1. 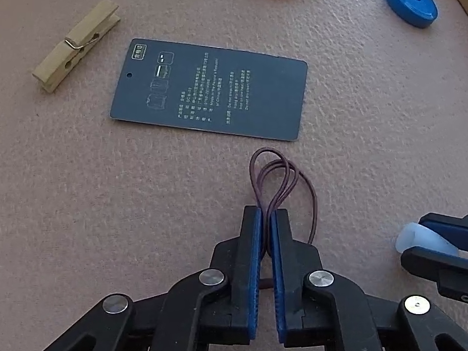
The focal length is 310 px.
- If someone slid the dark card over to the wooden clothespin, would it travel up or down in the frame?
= up
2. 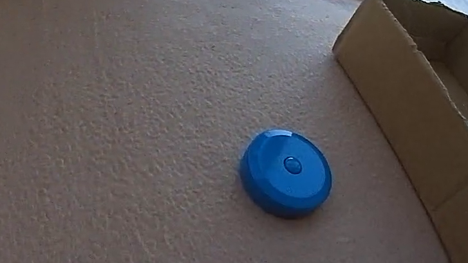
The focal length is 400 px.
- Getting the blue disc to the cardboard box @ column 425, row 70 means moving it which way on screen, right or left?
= right
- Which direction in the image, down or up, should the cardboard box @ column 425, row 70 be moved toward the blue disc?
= down
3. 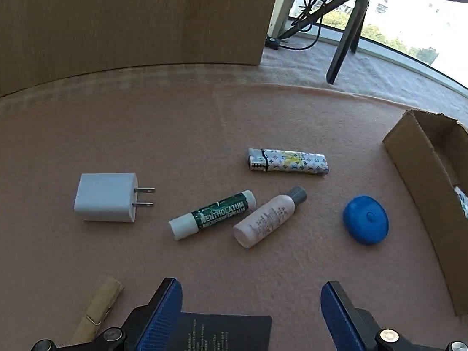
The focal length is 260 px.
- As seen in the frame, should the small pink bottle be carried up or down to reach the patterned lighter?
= up
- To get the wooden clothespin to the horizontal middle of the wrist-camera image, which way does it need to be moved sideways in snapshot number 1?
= right
